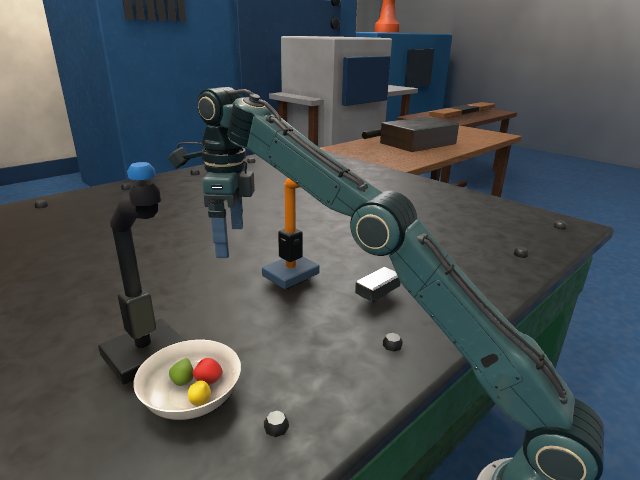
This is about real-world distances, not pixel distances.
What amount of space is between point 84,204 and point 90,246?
0.418 metres

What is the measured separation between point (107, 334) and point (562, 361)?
2230 mm

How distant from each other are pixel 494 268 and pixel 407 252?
85.1cm

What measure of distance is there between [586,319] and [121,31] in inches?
152.50

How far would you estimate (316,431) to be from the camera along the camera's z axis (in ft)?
2.518

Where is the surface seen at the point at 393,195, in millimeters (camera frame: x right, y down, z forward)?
(99, -60, 594)

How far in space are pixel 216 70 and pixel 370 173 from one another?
2587 mm

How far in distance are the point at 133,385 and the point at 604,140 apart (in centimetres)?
680.9

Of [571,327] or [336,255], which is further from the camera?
[571,327]

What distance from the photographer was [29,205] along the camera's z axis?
171.4 centimetres

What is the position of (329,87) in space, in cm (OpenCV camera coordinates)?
(8.3, -132.8, 384.8)

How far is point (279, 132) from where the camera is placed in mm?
620

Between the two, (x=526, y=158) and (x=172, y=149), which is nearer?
(x=172, y=149)

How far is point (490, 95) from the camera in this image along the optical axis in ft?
22.625

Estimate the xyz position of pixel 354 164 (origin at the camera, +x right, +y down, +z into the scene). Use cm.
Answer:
(18.2, -39.8, 233.1)

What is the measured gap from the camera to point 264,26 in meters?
4.226

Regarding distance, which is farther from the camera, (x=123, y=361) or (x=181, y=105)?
(x=181, y=105)

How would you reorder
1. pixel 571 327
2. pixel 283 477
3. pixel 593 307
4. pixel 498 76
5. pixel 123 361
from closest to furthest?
pixel 283 477 → pixel 123 361 → pixel 571 327 → pixel 593 307 → pixel 498 76

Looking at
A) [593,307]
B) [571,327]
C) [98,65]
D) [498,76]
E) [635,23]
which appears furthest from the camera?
[498,76]

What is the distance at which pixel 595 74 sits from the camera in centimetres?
582.5

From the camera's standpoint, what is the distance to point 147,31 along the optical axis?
3579 millimetres

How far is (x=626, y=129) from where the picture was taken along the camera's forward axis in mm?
5751

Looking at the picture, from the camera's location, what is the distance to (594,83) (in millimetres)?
5861
